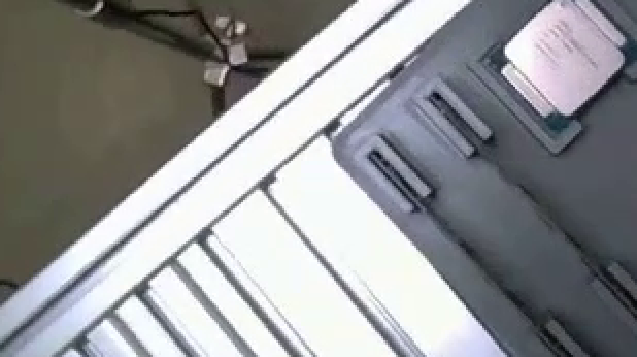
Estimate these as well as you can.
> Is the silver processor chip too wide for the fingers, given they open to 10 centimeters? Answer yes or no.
No.
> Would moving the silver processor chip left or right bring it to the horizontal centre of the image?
Left.
